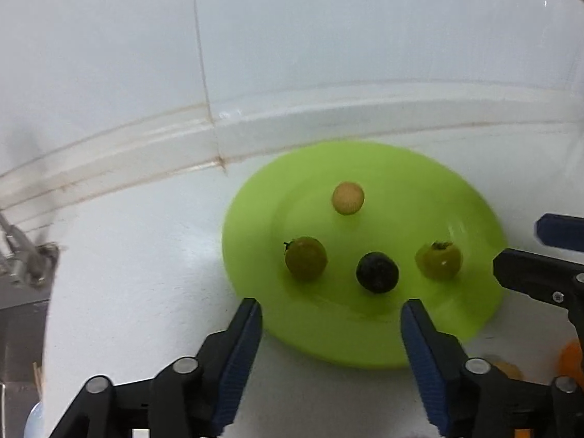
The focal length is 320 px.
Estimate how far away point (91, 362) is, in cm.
16.0
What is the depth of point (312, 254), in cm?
20.6
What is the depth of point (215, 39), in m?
0.237
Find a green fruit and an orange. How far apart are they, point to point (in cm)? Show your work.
Green fruit: at (304, 257), depth ≈ 20.4 cm
Orange: at (568, 365), depth ≈ 15.2 cm
Difference across the image ≈ 19.0 cm
Depth difference = 20.4 − 15.2 = 5.2 cm
Straight-line distance = √(difference across the image² + depth difference²) = √(19.0² + 5.2²) = 19.7 cm
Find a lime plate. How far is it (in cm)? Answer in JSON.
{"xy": [416, 204], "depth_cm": 27.3}
